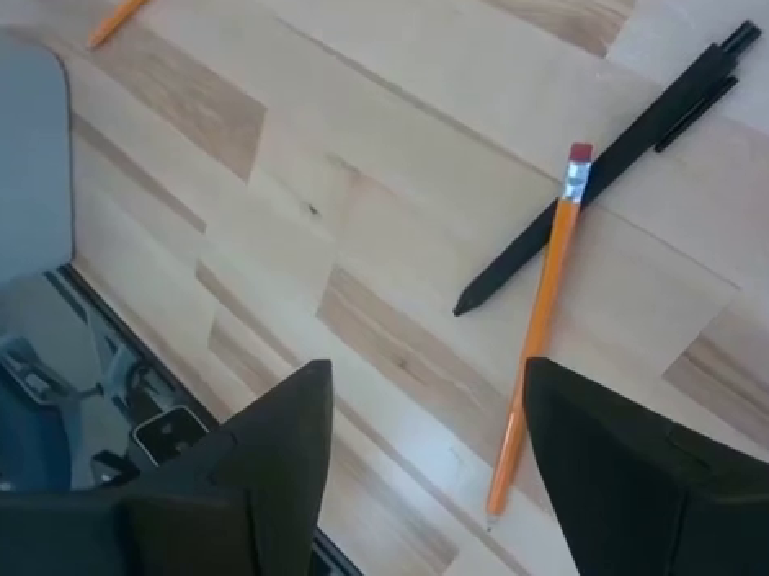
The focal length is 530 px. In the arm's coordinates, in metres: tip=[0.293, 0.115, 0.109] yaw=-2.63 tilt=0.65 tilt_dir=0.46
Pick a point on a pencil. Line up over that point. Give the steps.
Pencil: at (536, 343)
Spot straight below the gripper: (598, 254)
Gap right in the image ≈ -0.017 m
Gap up in the image ≈ -0.039 m
Image right, in the arm's axes = (cos(yaw), sin(yaw)) = (cos(-2.63), sin(-2.63)) = (-0.872, -0.490)
Image up, in the arm's axes = (-sin(yaw), cos(yaw)) = (0.490, -0.872)
Move = gap right * image right + gap up * image up = -0.017 * (-0.872, -0.490) + (-0.039) * (0.490, -0.872) = (-0.004, 0.042) m
New position = tip + move = (0.293, 0.115) + (-0.004, 0.042) = (0.289, 0.157) m
Distance to move = sqrt((-0.004)^2 + 0.042^2) = 0.042 m
Already lined up (within 0.02 m)? 0.042 >= 0.02, so no
